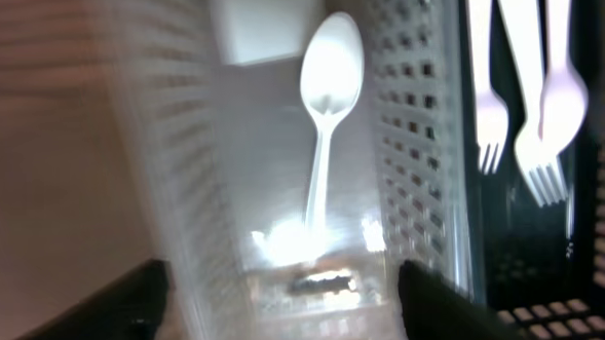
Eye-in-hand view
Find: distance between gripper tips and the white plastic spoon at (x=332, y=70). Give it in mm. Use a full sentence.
From the end effector fingertips to the white plastic spoon at (x=332, y=70) it is 141 mm.
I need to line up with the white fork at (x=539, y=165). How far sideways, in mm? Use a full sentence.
For the fingers to line up with the white fork at (x=539, y=165), the hand should shift 173 mm to the right.
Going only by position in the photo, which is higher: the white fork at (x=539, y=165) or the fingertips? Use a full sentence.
The white fork at (x=539, y=165) is higher in the photo.
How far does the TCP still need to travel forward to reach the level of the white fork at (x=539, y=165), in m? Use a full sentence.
Looking down the gripper's axis, the fingertips are behind the white fork at (x=539, y=165) by 0.124 m.
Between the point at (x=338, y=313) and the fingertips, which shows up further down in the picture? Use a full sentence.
The point at (x=338, y=313) is further down in the picture.
